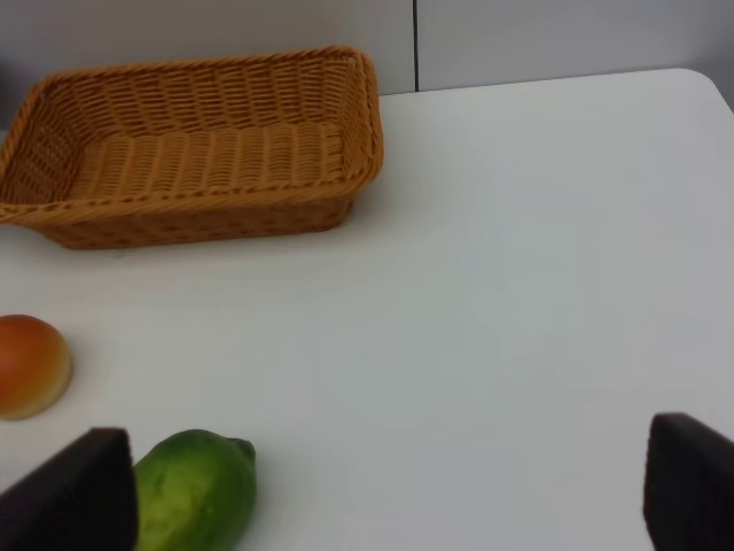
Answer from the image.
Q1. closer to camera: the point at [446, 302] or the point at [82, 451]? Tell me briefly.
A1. The point at [82, 451], it seems.

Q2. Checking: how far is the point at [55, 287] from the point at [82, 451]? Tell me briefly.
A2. Roughly 46.4 centimeters.

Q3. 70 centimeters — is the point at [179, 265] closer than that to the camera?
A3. yep

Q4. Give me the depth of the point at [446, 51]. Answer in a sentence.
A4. The point at [446, 51] sits about 63.3 centimeters away.

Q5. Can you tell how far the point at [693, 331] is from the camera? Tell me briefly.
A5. About 46.3 centimeters from the camera.

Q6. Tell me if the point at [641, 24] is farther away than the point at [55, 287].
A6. yep

